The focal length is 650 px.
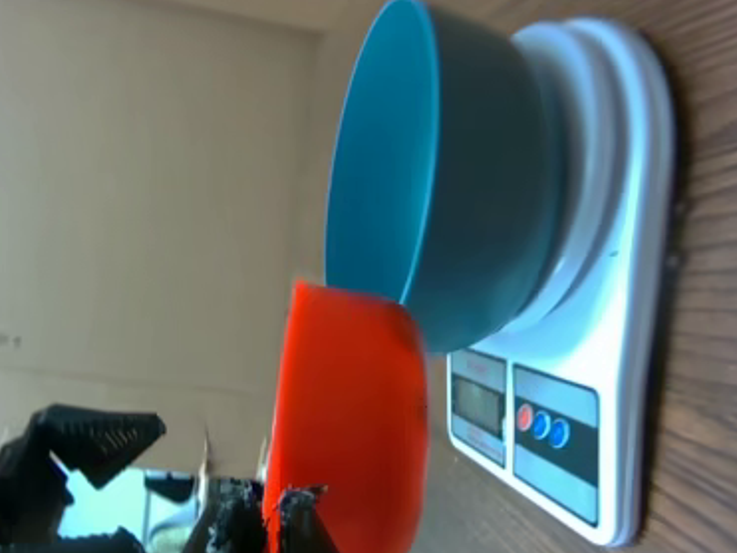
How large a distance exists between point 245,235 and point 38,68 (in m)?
0.420

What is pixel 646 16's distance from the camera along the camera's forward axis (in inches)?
11.79

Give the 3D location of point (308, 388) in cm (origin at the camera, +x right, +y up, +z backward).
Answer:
(-1.1, -2.0, -11.5)

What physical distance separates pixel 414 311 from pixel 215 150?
2.887 feet

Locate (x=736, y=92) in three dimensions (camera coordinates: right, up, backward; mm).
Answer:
(128, 65, -249)

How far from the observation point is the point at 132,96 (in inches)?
39.37

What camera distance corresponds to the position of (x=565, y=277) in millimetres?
271

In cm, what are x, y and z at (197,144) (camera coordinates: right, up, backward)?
(-28.2, 21.8, -104.2)

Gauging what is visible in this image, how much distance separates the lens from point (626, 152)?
260mm

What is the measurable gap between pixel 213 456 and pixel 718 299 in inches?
40.20

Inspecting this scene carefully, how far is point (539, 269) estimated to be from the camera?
26.6 cm

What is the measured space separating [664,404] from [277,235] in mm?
899

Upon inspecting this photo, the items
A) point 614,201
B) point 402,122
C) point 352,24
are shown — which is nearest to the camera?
point 614,201

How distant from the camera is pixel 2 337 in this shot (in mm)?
1013

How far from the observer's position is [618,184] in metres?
0.260

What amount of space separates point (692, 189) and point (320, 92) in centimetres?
79.9

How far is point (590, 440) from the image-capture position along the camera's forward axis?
10.50 inches

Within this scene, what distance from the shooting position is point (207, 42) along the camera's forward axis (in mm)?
1017

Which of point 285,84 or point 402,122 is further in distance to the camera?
point 285,84

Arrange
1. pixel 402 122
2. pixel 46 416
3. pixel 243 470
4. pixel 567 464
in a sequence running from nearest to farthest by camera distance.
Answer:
pixel 567 464 → pixel 402 122 → pixel 46 416 → pixel 243 470

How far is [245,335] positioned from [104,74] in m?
0.487

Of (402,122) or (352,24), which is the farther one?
(352,24)

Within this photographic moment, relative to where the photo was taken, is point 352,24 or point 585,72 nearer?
point 585,72
